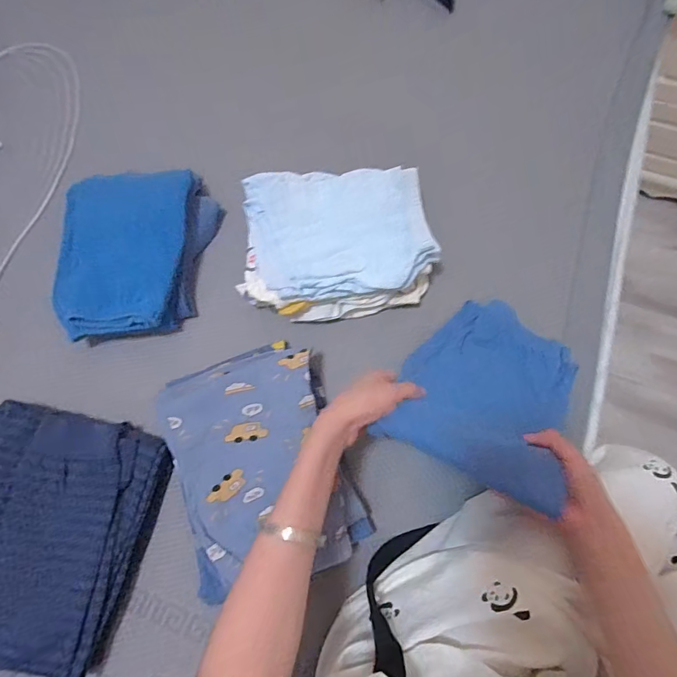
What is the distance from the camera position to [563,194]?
2.255ft

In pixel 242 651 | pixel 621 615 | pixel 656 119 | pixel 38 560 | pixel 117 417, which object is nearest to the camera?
pixel 242 651

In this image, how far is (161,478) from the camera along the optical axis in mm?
530

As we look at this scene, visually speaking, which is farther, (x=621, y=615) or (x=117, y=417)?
(x=117, y=417)

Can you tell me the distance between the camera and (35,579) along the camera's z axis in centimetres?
46.9

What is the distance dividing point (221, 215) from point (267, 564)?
0.499 metres

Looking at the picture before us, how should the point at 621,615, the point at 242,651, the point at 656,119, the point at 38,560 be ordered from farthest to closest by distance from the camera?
the point at 656,119, the point at 38,560, the point at 621,615, the point at 242,651

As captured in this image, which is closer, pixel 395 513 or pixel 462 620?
pixel 462 620

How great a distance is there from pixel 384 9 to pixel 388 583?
0.938m

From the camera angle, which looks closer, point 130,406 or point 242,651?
point 242,651

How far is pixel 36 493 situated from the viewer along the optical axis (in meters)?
0.494

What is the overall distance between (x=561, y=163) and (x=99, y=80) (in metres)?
0.808

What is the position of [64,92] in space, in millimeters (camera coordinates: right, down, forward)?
(-472, -423, 746)

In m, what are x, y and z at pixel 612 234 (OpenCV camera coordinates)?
(0.405, -0.154, 0.641)

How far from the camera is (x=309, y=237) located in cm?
59.0

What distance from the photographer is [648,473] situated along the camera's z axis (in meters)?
0.491

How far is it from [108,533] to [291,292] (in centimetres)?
34.6

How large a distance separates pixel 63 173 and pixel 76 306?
0.293 metres

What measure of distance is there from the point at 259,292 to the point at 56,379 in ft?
1.064

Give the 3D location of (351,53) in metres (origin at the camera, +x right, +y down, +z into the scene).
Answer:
(0.023, -0.532, 0.810)

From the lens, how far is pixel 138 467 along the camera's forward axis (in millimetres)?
511

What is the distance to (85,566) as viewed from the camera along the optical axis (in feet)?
1.542

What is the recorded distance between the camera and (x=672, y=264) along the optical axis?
1.215 meters
